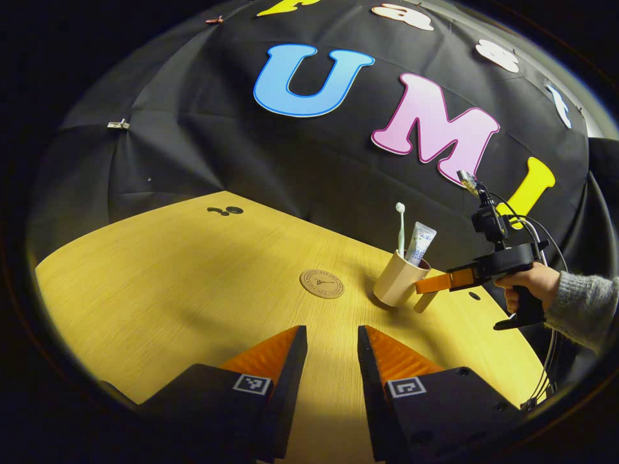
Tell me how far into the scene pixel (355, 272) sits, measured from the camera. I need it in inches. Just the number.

19

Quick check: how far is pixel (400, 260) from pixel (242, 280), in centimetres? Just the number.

29

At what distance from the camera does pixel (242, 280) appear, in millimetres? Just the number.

342

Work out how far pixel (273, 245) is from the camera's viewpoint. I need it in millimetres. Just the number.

496

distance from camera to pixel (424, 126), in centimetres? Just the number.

44

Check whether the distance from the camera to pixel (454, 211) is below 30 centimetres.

No.

